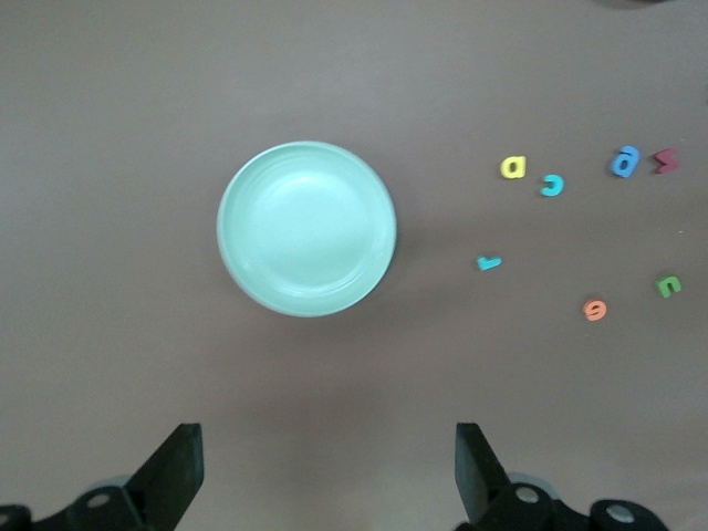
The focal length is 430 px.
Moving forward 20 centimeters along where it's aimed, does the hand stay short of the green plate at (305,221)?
yes
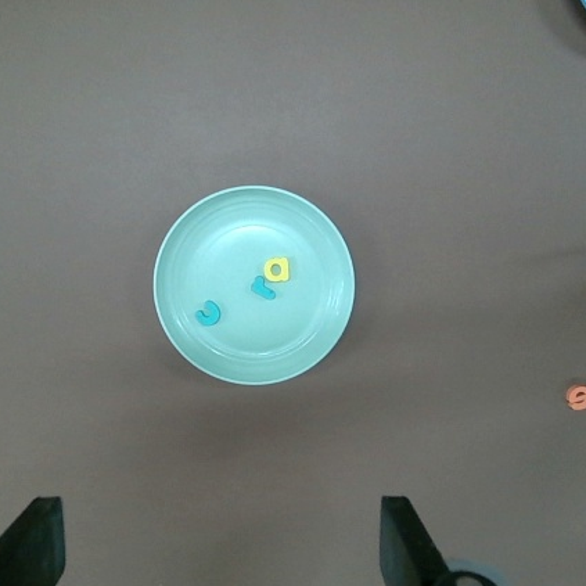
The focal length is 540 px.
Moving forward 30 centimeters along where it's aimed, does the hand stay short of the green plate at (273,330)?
yes
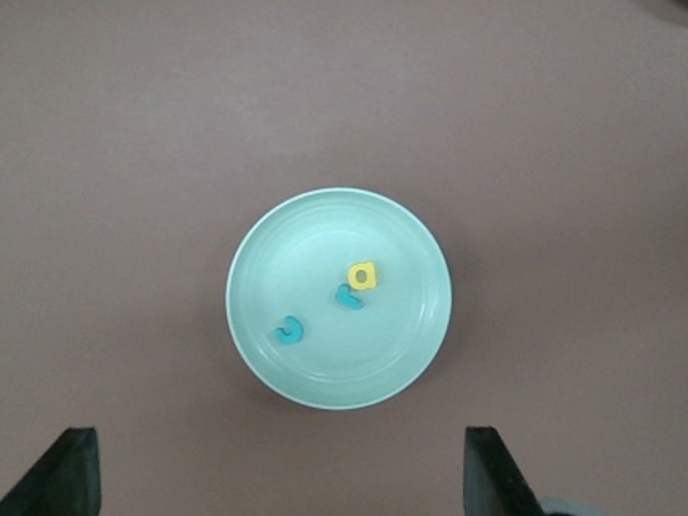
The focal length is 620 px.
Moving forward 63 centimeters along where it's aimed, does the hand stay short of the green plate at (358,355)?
no
